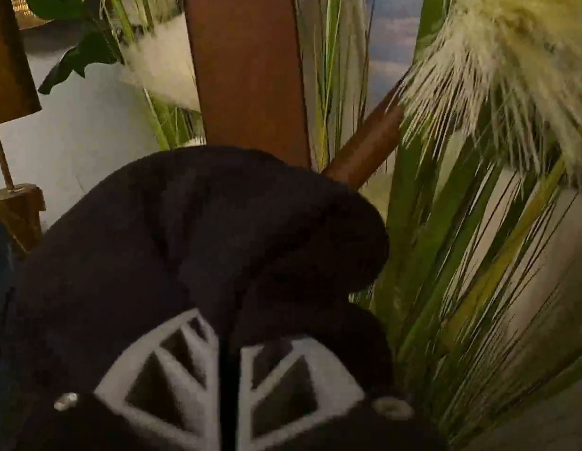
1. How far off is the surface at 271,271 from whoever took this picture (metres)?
0.112
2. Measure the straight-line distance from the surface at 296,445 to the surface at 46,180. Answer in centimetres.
166.7
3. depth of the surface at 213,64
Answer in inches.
9.3
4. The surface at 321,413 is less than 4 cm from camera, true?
No
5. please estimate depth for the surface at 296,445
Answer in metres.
0.071
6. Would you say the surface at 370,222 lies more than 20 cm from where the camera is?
No
